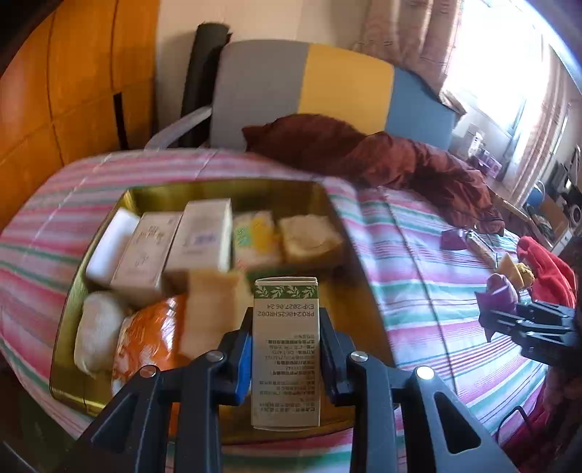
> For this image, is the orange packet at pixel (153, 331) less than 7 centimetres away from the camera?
No.
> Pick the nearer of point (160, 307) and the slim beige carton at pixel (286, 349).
The slim beige carton at pixel (286, 349).
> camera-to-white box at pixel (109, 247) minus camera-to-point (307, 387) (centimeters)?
9.7 centimetres.
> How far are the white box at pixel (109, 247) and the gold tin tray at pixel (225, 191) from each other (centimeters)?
16.2 centimetres.
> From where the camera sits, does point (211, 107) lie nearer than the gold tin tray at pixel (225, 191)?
No.
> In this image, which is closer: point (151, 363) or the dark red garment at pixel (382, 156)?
Point (151, 363).
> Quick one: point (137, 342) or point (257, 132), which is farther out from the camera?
Point (257, 132).
